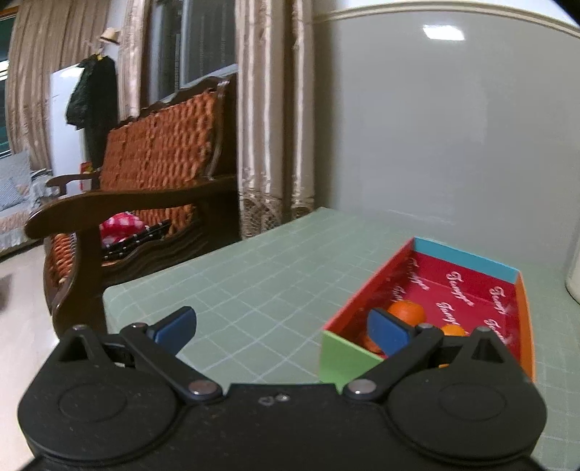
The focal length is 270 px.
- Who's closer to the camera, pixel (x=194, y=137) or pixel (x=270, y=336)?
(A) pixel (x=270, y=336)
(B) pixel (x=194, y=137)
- A
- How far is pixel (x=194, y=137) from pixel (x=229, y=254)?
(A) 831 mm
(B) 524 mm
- B
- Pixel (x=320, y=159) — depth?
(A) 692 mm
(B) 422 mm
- A
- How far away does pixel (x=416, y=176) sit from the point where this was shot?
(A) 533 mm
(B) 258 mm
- A
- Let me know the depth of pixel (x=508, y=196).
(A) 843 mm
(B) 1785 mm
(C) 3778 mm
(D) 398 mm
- D
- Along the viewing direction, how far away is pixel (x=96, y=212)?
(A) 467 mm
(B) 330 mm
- A
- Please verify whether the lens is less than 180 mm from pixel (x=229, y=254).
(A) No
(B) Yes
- A
